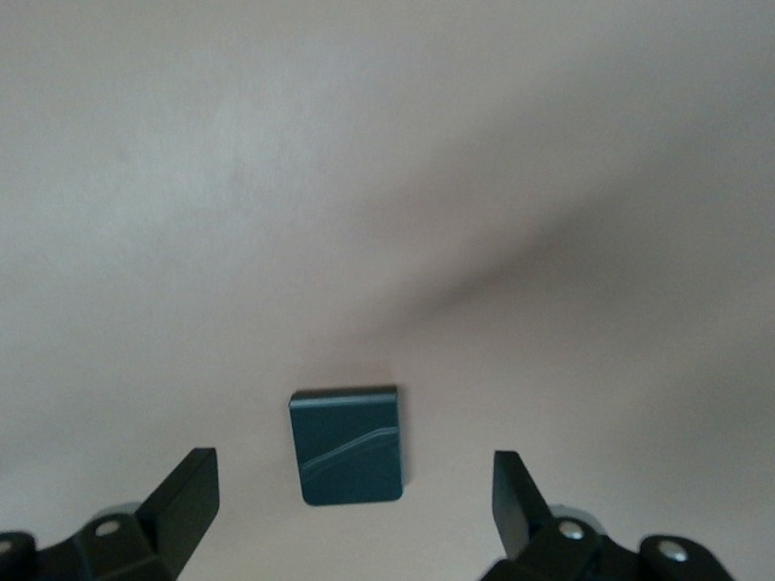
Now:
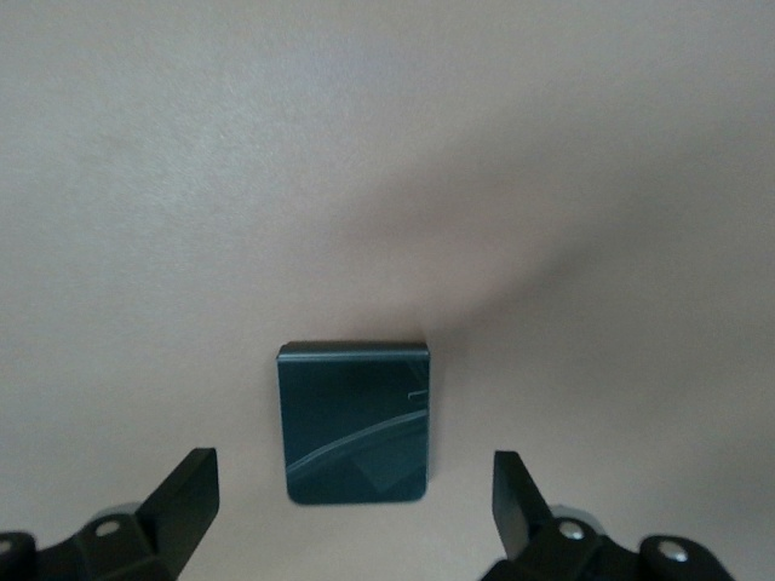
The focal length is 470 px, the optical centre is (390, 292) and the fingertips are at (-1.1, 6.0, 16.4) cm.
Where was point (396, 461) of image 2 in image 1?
[378, 469]
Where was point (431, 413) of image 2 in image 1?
[404, 432]
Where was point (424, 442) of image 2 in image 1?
[397, 453]
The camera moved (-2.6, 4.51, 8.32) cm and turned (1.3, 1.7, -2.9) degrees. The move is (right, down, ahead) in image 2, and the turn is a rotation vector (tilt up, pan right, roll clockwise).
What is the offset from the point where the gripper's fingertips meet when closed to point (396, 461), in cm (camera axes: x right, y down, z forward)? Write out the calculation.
Same point in image 1: (378, 469)
Lens distortion: small
Corrected for the turn = (378, 469) rotated by (-1.3, -1.7, 2.9) degrees = (355, 480)
Shift in x = 355 − 396 = -41 px
Pixels from centre = 355 − 390 = -35 px
Depth = (focal length × move right − pixels from centre × move ahead) / shift = (470 × (-2.6) − (-35) × 8.32) / (-41) = (-1222 − (-291.2)) / (-41) = -930.8 / (-41) = 22.7 cm
Right of the camera = (x − centre x) × depth / focal length = (396 − 390) × 22.7 / 470 = 0.3 cm
Down from the camera = (y − centre y) × depth / focal length = (461 − 292) × 22.7 / 470 = 8.2 cm
Offset = (right, down, depth) − fingertips = (0.3, 8.2, 22.7) − (-1.1, 6.0, 16.4) = (1.4, 2.2, 6.3) cm
If I closed now, would that point be between the fingertips? no
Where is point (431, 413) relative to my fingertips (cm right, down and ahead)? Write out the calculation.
Same point in image 1: (404, 432)
Lens distortion: small
Corrected for the turn = (404, 432) rotated by (-1.3, -1.7, 2.9) degrees = (383, 444)
Shift in x = 383 − 431 = -48 px
Pixels from centre = 383 − 390 = -7 px
Depth = (focal length × move right − pixels from centre × move ahead) / shift = (470 × (-2.6) − (-7) × 8.32) / (-48) = (-1222 − (-58.24)) / (-48) = -1163.76 / (-48) = 24.2 cm
Right of the camera = (x − centre x) × depth / focal length = (431 − 390) × 24.2 / 470 = 2.1 cm
Down from the camera = (y − centre y) × depth / focal length = (413 − 292) × 24.2 / 470 = 6.2 cm
Offset = (right, down, depth) − fingertips = (2.1, 6.2, 24.2) − (-1.1, 6.0, 16.4) = (3.2, 0.2, 7.8) cm
If I closed now, would that point be between the fingertips? no
